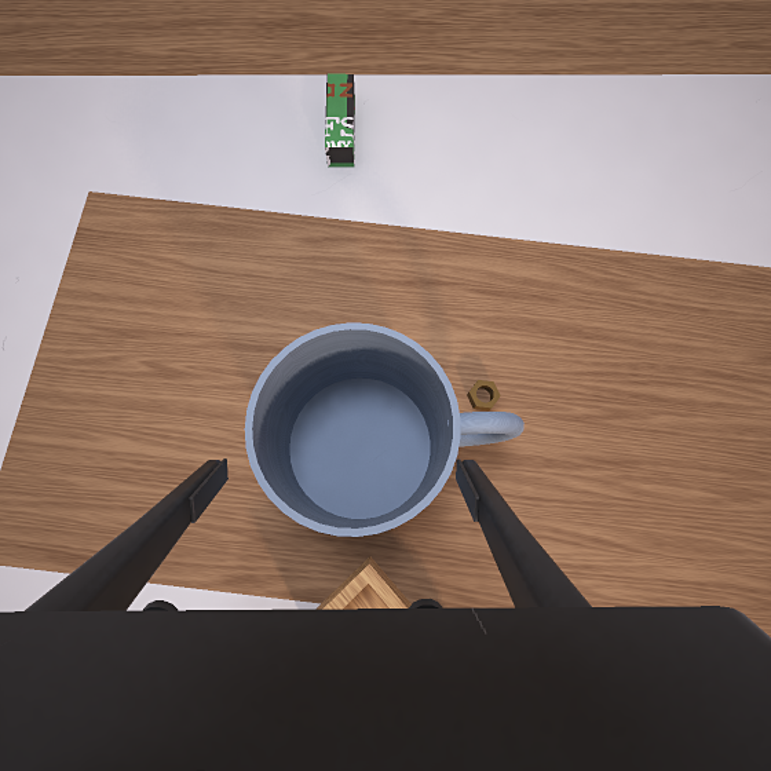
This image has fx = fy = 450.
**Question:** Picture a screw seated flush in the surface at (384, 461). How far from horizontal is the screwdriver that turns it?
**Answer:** 90°

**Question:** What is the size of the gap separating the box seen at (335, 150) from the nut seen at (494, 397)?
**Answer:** 17.0 centimeters

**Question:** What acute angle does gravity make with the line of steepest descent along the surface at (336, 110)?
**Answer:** 90°

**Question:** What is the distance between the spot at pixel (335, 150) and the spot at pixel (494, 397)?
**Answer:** 18.9 centimeters

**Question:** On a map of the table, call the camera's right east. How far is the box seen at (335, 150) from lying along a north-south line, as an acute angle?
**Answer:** 5°

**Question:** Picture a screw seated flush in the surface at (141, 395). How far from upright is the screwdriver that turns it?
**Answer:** 0°

